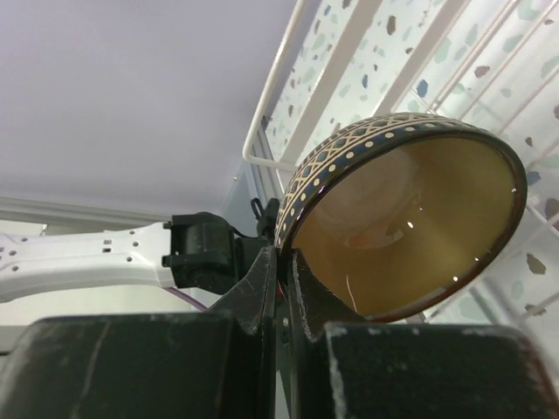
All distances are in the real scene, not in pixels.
Q1. Tell me the distance between the spot at (24, 154) and the spot at (23, 272). Roughly is fine. Reply in plain English.
A1. Going straight from the spot at (24, 154) to the spot at (23, 272) covers 34 centimetres.

Q2. Work out how far the spot at (59, 16) is from the spot at (141, 243). Roughly is fine. Reply in plain English.
A2. The real-world distance between the spot at (59, 16) and the spot at (141, 243) is approximately 34 centimetres.

Q3. For this image, determine the depth of the spot at (23, 272). Roughly is fine. Reply in plain English.
A3. Looking through the camera, the spot at (23, 272) is about 34 centimetres away.

Q4. Depth to the spot at (180, 114), please. Roughly is fine. Reply in plain English.
A4. The estimated depth of the spot at (180, 114) from the camera is 60 centimetres.

Q5. Determine whether the spot at (402, 221) is positioned at a distance of less than 28 centimetres from the camera. Yes or no?
A5. Yes.

